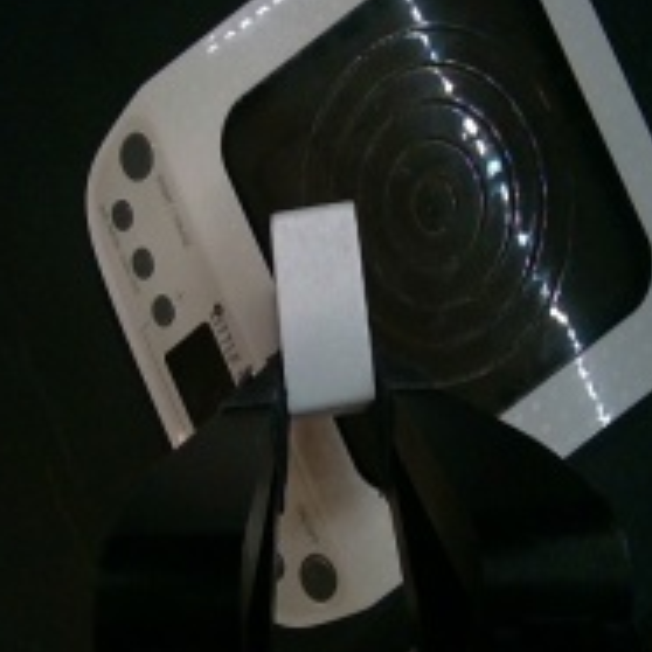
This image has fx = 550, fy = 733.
Operator: i need the depth for point (352,481)
(A) 11.3 cm
(B) 19.0 cm
Robot: B
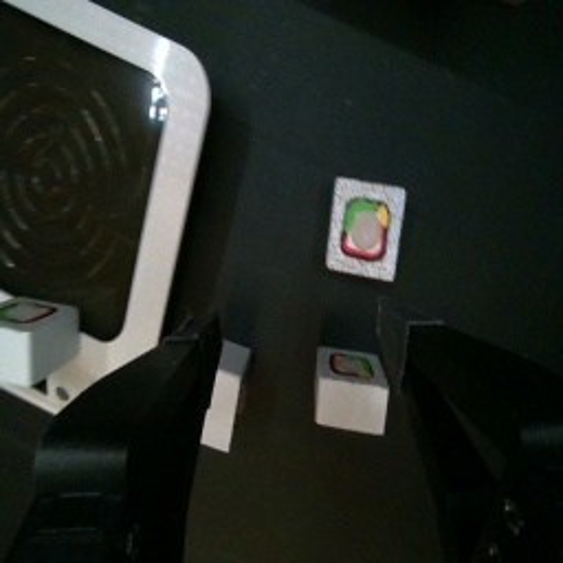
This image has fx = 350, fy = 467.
Operator: i need the depth for point (388,284)
(A) 36.1 cm
(B) 111.4 cm
(C) 20.5 cm
(D) 63.4 cm
Robot: C
